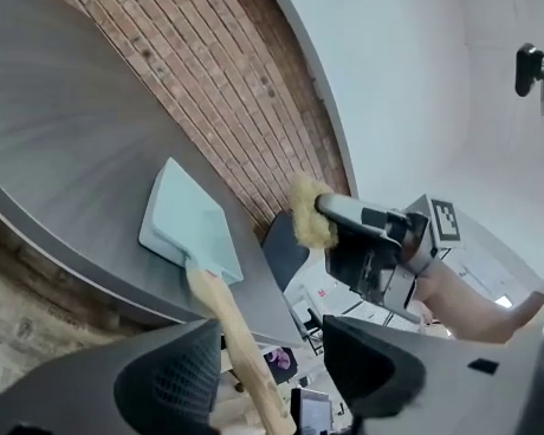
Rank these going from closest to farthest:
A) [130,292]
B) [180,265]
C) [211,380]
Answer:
[211,380]
[130,292]
[180,265]

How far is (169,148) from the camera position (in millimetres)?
426

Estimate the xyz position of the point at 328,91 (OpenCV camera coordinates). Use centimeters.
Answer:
(26.3, -60.2, 74.3)

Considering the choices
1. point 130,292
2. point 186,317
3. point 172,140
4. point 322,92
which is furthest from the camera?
point 322,92

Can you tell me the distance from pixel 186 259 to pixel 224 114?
77.8 centimetres

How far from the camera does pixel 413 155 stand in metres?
1.111

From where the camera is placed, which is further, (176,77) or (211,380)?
(176,77)

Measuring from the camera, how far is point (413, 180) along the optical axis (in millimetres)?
1258

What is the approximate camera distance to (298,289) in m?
1.509

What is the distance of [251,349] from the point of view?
0.137m

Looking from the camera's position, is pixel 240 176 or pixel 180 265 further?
pixel 240 176

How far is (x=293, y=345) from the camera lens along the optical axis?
1.216 ft

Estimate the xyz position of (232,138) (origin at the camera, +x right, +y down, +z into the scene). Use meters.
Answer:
(-0.189, -0.382, 0.822)

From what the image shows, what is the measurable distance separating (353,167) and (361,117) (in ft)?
0.933

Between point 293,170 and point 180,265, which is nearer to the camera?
point 180,265

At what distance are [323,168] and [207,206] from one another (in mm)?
916

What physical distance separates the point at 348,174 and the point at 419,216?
3.400 feet

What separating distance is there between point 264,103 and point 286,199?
0.564 m

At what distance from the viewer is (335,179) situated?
118.2 centimetres

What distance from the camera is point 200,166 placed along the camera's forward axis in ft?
2.079

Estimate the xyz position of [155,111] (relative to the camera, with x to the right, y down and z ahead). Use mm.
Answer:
(-387, -364, 497)

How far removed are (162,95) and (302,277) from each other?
1.514 m

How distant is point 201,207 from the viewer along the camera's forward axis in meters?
0.354
